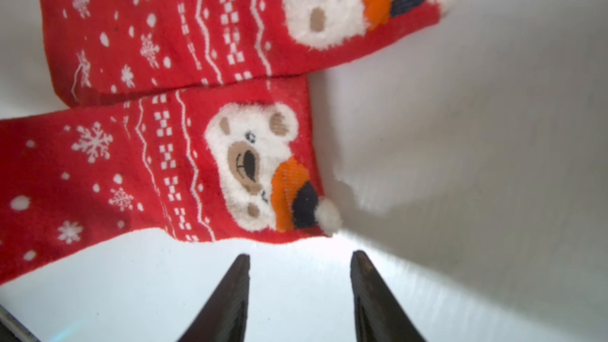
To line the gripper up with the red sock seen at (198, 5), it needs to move 0.044 m to the left.
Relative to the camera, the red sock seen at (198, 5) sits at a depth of 0.107 m.
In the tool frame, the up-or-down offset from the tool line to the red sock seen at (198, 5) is 0.089 m up.
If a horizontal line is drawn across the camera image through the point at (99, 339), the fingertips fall above it.
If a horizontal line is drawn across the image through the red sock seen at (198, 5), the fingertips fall below it.
